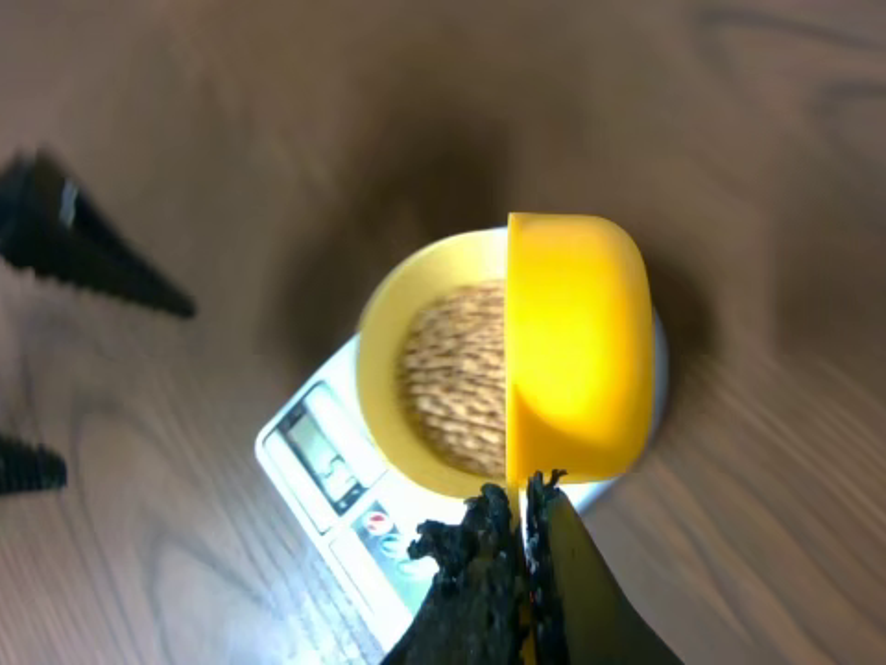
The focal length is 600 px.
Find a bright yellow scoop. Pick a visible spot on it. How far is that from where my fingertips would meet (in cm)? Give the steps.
Where the fingertips would meet: pixel (500, 549), depth ≈ 9.5 cm
Bright yellow scoop: pixel (578, 296), depth ≈ 12.4 cm
Ahead = object depth - fingertip depth = 12.4 - 9.5 = 2.9 cm
Right of the fingertips ≈ 1.6 cm
Down from the fingertips ≈ -4.2 cm
Total distance = sqrt(ahead^2 + right^2 + down^2) = sqrt(2.9^2 + 1.6^2 + (-4.2)^2) = 5.3 cm
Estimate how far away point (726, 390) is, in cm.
31.1
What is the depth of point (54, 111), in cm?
47.6
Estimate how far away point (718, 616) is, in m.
0.287
